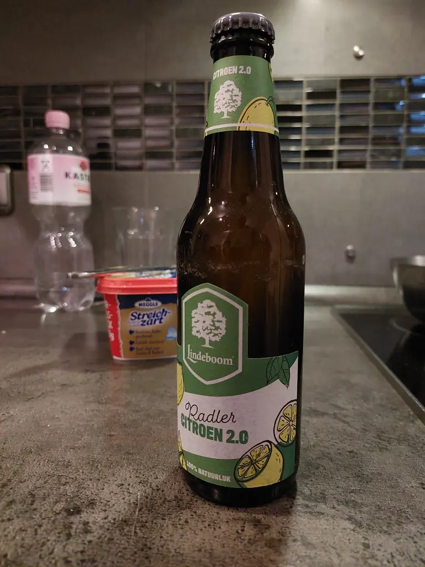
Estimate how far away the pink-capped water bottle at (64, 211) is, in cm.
58.6
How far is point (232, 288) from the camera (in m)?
0.158
